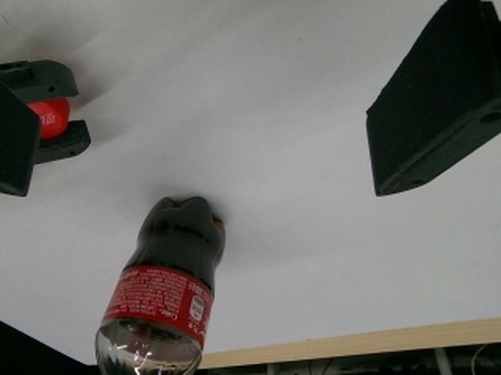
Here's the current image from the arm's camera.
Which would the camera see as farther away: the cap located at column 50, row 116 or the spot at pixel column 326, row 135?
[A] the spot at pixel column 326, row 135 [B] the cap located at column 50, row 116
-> [A]
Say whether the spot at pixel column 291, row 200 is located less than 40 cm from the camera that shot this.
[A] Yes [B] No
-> [A]
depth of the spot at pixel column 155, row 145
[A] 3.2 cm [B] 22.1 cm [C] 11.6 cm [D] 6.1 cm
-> [B]
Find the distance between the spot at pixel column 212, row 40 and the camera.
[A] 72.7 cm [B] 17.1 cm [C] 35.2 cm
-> [B]
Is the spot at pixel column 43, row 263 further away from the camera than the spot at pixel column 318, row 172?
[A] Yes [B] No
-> [A]
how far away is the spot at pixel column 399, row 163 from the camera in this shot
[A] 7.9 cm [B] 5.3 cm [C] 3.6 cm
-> [A]
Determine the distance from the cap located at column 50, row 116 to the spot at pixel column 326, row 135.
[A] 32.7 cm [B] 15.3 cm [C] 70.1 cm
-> [B]
